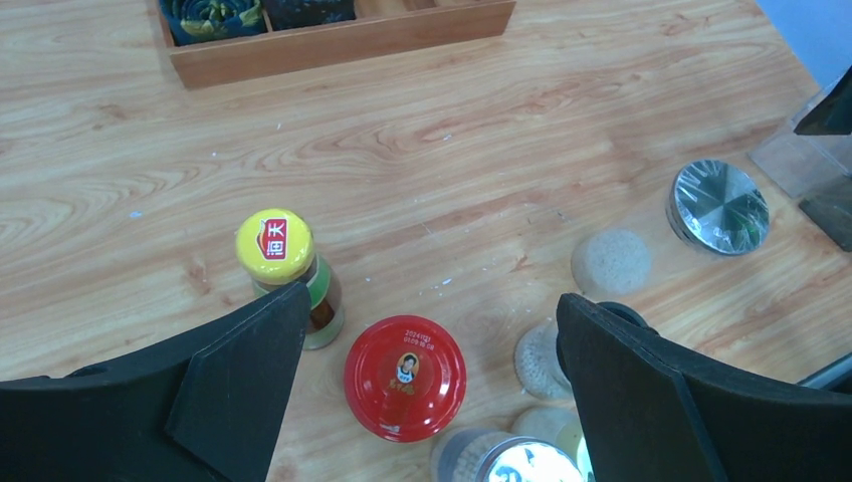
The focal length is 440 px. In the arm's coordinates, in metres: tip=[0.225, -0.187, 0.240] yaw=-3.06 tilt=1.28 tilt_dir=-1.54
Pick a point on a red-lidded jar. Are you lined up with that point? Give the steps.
Red-lidded jar: at (403, 376)
Spot straight below the gripper: (404, 345)
Error right in the image: about 0.001 m
Error up in the image: about -0.016 m
Image right, in the arm's axes = (cos(yaw), sin(yaw)) = (cos(-3.06), sin(-3.06)) = (-0.997, -0.082)
Image up, in the arm's axes = (-sin(yaw), cos(yaw)) = (0.082, -0.997)
Move = error right * image right + error up * image up = 0.001 * (-0.997, -0.082) + (-0.016) * (0.082, -0.997) = (-0.002, 0.016) m
Goal = tip + move = (0.225, -0.187) + (-0.002, 0.016) = (0.223, -0.171) m
Length of the move = sqrt((-0.002)^2 + 0.016^2) = 0.016 m
Lined up (within 0.02 m)? 0.016 < 0.02, so yes
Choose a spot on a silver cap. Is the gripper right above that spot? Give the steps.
Silver cap: at (717, 210)
Spot straight below the gripper: (404, 345)
Error right in the image: about 0.196 m
Error up in the image: about 0.091 m
Image right, in the arm's axes = (cos(yaw), sin(yaw)) = (cos(-3.06), sin(-3.06)) = (-0.997, -0.082)
Image up, in the arm's axes = (-sin(yaw), cos(yaw)) = (0.082, -0.997)
Move = error right * image right + error up * image up = 0.196 * (-0.997, -0.082) + 0.091 * (0.082, -0.997) = (-0.188, -0.107) m
Goal = tip + move = (0.225, -0.187) + (-0.188, -0.107) = (0.037, -0.294) m
Length of the move = sqrt((-0.188)^2 + (-0.107)^2) = 0.216 m
Lined up (within 0.02 m)? 0.216 >= 0.02, so no
